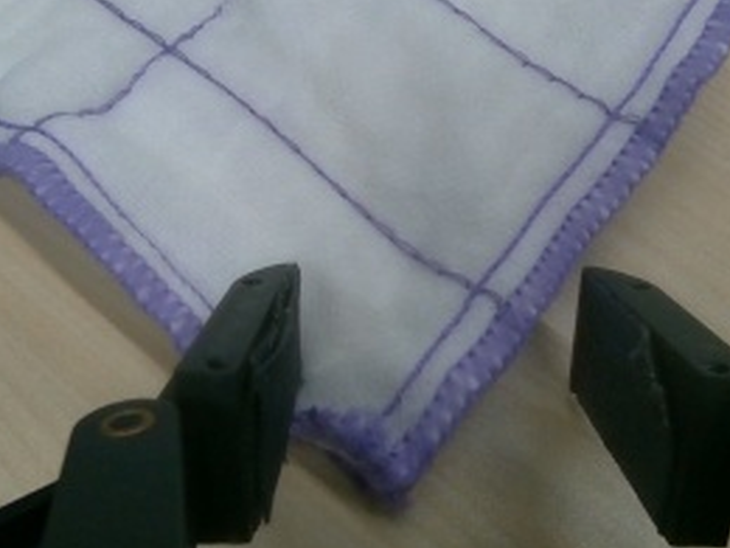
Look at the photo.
Q: distance camera the spot at pixel (x=186, y=198)
[centimetres]
A: Approx. 12.2 cm.
Q: How far away from the viewer does the spot at pixel (x=197, y=54) sit, in centimetres?
A: Approx. 13.3 cm.
Q: How far from the camera would you say the spot at pixel (x=318, y=80) is, in centimetres?
A: Approx. 13.0 cm.
Q: Estimate the distance between the camera and the spot at pixel (x=515, y=234). [centimetres]
A: Approx. 9.9 cm.
Q: distance from camera to the spot at pixel (x=616, y=288), in centimetres?
A: Approx. 8.4 cm.
Q: I'd like to know the distance between the spot at pixel (x=450, y=108) and the spot at pixel (x=197, y=54). [centimetres]
A: Approx. 5.8 cm.
Q: Please tell me the depth of the spot at pixel (x=706, y=181) as seen from the camera. [centimetres]
A: Approx. 12.4 cm.
